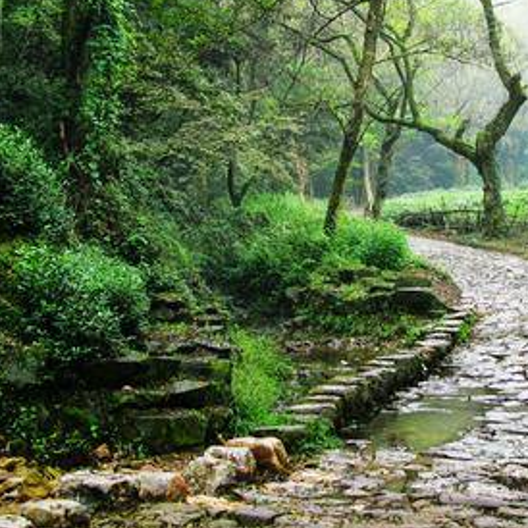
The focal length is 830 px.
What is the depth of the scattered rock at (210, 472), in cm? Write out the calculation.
Edges: (183, 474), (237, 474)
Actual size: about 39.6 cm
Size in the image = 237 - 183 = 54 px
Depth = focal length * actual size / size in the image = 830 * 39.6 / 54 = 608.7 cm
